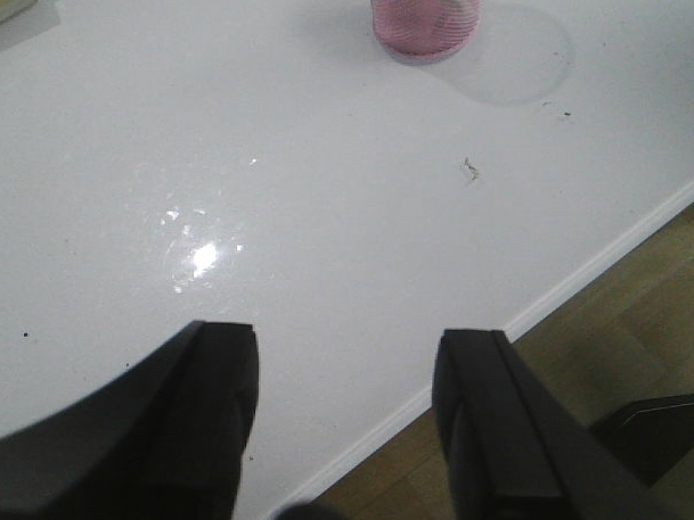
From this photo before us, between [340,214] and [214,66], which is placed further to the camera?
[214,66]

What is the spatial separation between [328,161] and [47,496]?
1.114 feet

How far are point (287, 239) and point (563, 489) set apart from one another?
30.7 cm

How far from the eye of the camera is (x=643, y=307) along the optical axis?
1011 millimetres

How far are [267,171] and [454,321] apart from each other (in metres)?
0.167

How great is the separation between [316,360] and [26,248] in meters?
0.225

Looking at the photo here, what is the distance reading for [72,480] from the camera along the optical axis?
67 mm

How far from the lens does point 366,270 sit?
0.354 meters

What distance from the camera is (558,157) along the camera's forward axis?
36.3 cm

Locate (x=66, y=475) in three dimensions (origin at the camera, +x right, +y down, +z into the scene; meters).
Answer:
(-0.033, 0.025, 0.068)

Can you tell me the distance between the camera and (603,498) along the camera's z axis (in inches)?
2.84

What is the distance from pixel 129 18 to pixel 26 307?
0.255 meters

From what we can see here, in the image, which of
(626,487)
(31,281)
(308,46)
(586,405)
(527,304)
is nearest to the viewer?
(626,487)

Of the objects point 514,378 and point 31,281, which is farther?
point 31,281

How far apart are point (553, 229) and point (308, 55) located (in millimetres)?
225

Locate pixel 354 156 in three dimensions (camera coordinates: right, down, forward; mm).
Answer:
(6, -72, 388)

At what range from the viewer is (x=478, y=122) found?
0.383 m

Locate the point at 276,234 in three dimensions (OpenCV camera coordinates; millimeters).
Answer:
(-47, -17, 373)

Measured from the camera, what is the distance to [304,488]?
0.310 meters

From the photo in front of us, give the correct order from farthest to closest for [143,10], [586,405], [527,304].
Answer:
[586,405] > [143,10] > [527,304]

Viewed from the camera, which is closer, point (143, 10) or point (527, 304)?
point (527, 304)

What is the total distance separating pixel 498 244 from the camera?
347 mm

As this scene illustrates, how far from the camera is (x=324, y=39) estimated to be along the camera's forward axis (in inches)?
17.00
